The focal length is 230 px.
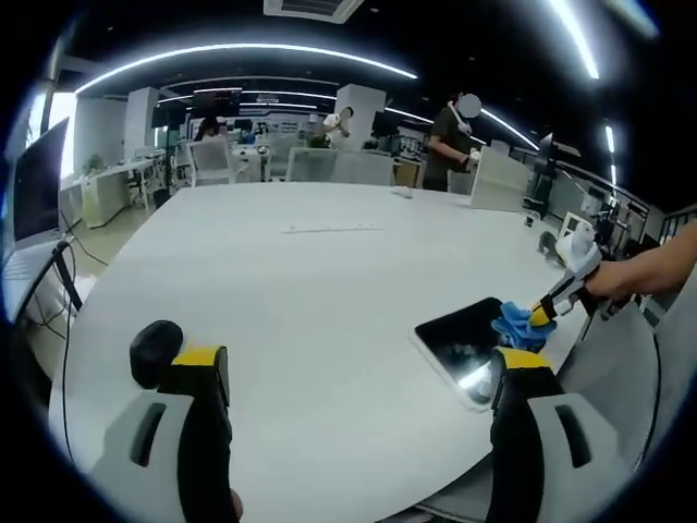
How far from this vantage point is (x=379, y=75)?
4301 millimetres

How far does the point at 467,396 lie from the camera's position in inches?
9.19

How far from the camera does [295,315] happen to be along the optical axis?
34.2 cm

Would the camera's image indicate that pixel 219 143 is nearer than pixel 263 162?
Yes

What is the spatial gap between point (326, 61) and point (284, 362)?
594.5 cm

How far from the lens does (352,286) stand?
432mm

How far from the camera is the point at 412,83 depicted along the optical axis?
14.163ft

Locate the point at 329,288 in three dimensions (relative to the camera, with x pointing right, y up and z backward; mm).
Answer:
(-52, -59, -418)

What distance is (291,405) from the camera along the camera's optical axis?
211 millimetres

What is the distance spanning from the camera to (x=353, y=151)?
173.9 centimetres

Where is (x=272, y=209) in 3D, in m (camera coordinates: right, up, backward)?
(-0.302, 0.165, -0.773)

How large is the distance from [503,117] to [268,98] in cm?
615.4

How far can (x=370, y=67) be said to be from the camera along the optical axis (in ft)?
13.122

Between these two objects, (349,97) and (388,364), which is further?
(349,97)

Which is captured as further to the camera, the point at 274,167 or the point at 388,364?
the point at 274,167

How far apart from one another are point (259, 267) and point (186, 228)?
1.177ft

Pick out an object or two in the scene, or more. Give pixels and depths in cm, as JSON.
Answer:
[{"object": "white tabletop", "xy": [316, 283], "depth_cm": 42.4}]

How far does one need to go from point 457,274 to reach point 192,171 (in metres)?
2.404
